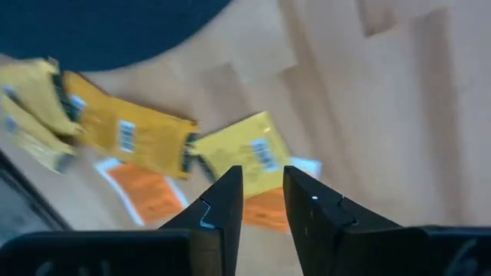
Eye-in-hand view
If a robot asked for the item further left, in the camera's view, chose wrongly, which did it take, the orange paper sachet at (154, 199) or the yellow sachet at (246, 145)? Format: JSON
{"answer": "the yellow sachet"}

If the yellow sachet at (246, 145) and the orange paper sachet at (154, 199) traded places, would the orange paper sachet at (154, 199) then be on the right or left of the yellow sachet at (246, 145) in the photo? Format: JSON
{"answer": "right"}

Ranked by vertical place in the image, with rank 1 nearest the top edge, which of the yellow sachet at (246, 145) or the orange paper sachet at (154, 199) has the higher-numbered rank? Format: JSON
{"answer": "the orange paper sachet"}

